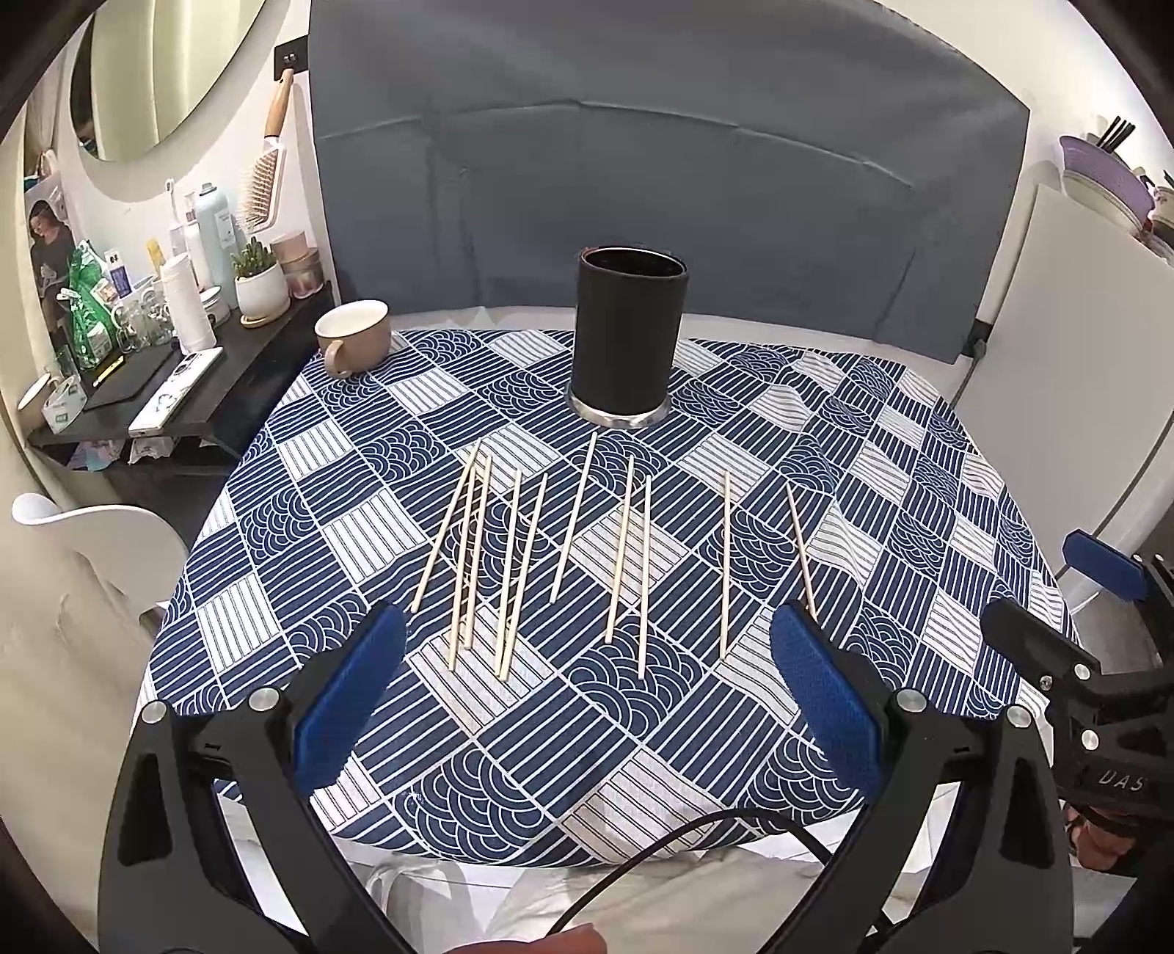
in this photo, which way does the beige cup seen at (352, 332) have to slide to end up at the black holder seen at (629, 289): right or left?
right
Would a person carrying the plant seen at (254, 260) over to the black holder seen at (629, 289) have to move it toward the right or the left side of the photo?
right
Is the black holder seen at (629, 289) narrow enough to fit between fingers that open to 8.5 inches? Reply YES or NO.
YES
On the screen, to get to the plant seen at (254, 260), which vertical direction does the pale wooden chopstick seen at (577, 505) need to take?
up
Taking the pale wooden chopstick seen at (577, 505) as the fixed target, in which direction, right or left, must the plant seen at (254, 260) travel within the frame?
right
